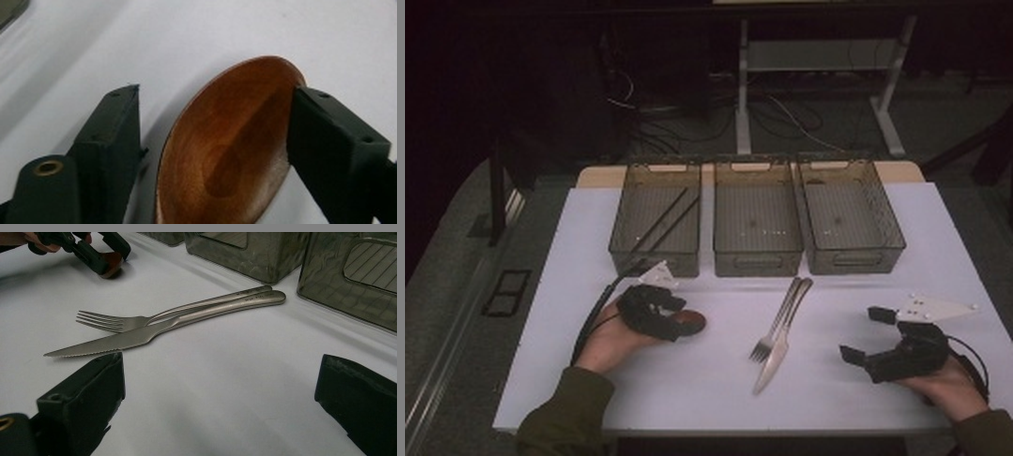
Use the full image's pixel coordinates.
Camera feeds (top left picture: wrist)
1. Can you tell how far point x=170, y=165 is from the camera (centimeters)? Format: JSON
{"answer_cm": 8.5}
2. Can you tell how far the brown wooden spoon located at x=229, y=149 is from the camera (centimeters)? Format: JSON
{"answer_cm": 9.3}
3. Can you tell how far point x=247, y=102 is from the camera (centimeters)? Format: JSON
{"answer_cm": 9.6}
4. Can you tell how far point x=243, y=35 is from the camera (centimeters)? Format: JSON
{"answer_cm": 13.5}
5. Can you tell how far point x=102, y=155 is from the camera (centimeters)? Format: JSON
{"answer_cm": 6.6}
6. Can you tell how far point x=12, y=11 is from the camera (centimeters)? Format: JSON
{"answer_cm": 11.8}
